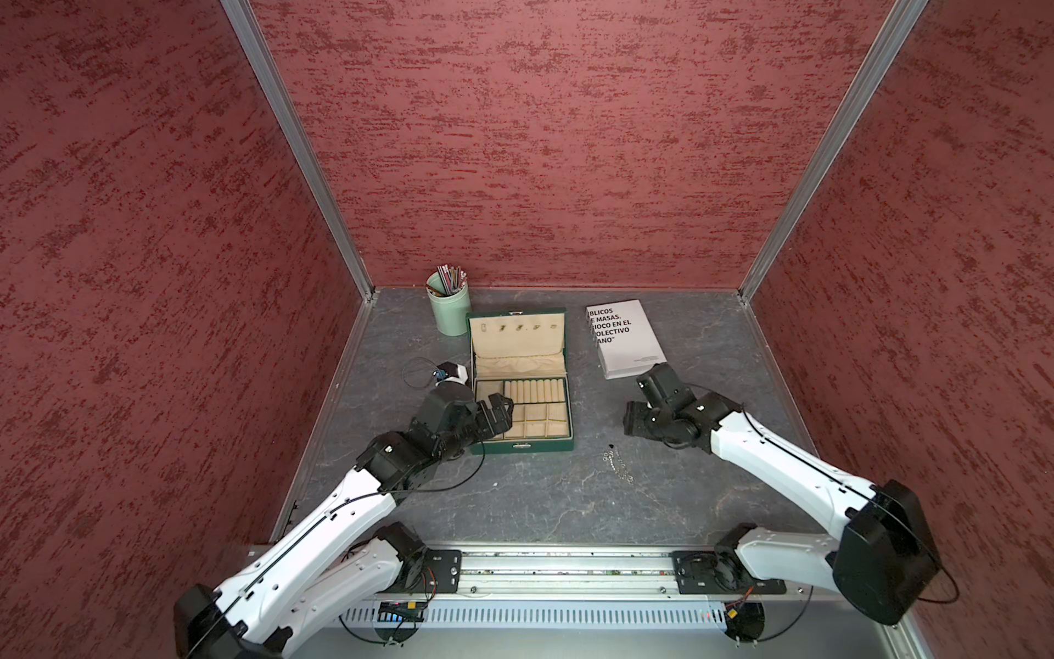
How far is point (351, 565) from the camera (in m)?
0.581
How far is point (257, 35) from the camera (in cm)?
74.6
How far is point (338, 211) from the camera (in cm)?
104.9
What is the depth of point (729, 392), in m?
1.010
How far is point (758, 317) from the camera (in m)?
1.219
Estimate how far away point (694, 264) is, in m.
1.202
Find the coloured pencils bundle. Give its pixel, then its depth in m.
(452, 279), 1.061 m
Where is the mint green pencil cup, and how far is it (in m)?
(452, 312), 1.035 m
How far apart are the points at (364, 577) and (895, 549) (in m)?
0.653
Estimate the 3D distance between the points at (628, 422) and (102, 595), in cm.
79.5
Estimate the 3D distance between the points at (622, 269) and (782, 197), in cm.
44.8
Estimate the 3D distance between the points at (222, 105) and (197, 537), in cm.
74.1
